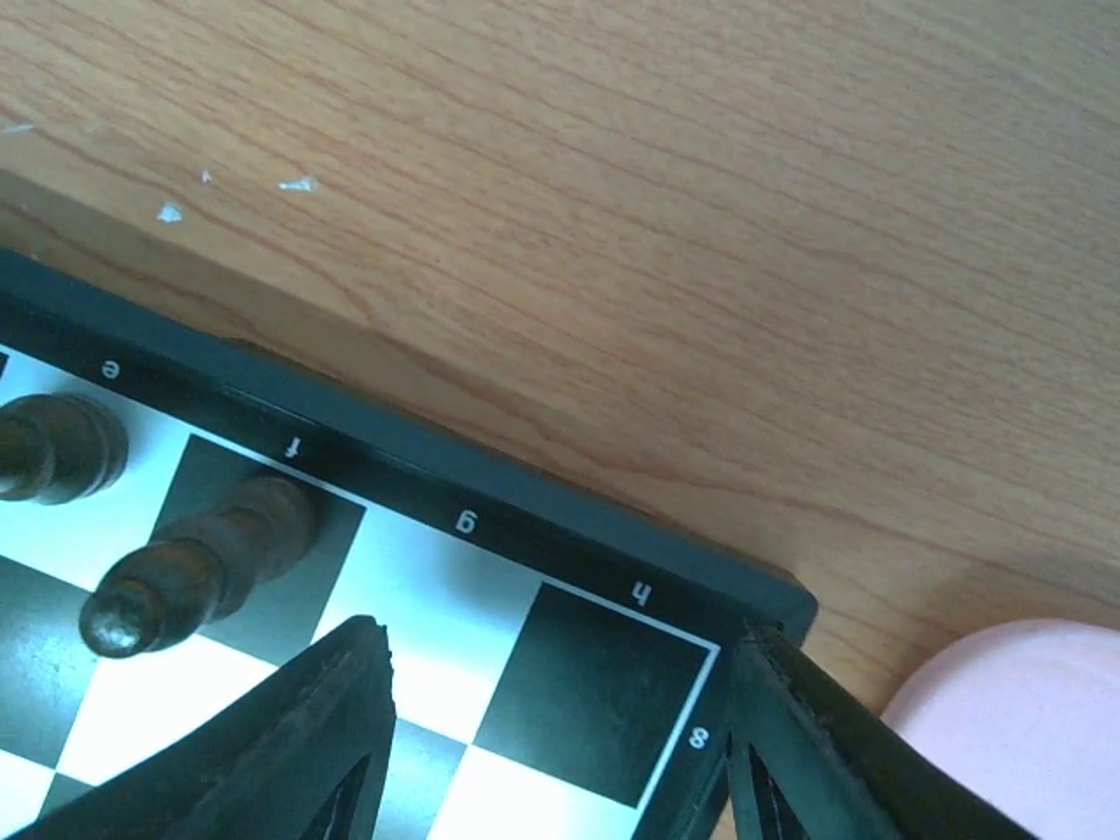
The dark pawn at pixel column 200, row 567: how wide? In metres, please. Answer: 0.014 metres
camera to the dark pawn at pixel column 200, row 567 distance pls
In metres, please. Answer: 0.081 metres
